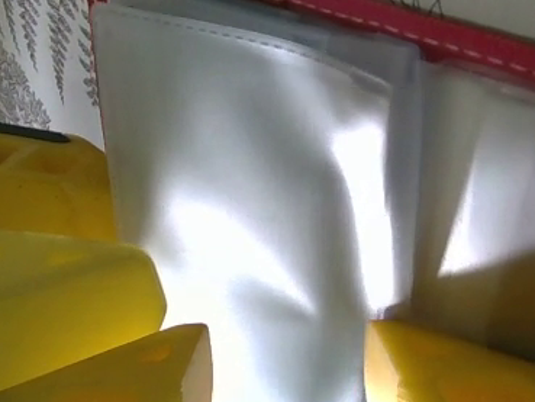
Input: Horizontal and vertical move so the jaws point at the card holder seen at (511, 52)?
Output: right: 0.026 meters, up: 0.052 meters
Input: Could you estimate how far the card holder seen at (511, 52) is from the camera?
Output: 0.067 meters
